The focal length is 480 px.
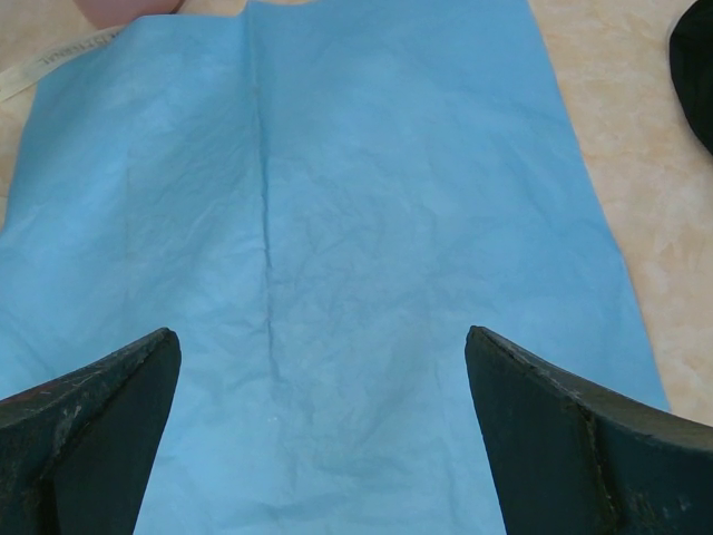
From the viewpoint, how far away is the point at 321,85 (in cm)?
45.5

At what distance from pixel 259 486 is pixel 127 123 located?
359 millimetres

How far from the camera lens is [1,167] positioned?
18.87 inches

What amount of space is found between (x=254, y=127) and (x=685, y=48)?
37.2 cm

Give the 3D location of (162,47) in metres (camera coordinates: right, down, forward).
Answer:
(-0.198, -0.224, 0.480)

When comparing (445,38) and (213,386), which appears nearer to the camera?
(213,386)

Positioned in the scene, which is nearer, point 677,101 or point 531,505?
point 531,505

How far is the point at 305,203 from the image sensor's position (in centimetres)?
41.4

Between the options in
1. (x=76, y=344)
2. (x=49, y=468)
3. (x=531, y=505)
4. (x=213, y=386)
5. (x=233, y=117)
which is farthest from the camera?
(x=233, y=117)

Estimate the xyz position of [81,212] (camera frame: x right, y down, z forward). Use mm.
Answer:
(-257, -52, 437)

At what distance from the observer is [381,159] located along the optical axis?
421 mm

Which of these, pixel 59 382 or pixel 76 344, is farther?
pixel 76 344

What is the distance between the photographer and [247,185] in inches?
16.70

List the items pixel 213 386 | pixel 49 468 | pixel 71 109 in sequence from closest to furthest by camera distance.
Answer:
1. pixel 49 468
2. pixel 213 386
3. pixel 71 109

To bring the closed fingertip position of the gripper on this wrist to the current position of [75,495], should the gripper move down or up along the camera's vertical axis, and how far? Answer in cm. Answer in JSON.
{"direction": "down", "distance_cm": 2.0}

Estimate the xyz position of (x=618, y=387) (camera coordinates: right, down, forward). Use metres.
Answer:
(0.179, 0.082, 0.335)

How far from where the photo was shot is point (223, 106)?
1.505 feet

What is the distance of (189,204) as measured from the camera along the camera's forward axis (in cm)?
42.6

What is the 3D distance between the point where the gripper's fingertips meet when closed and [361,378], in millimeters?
220

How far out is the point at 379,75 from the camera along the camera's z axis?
45.2 cm

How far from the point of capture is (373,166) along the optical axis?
41.9 centimetres

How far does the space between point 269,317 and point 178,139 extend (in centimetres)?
20.1

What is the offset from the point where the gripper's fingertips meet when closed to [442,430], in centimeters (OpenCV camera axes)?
(7.1, 9.3, 19.2)

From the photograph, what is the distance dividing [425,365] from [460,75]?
264 mm

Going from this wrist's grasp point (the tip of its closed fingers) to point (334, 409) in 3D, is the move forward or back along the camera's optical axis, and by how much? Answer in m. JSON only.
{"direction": "forward", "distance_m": 0.205}

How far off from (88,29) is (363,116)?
1.160 ft

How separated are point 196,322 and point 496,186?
10.62 inches
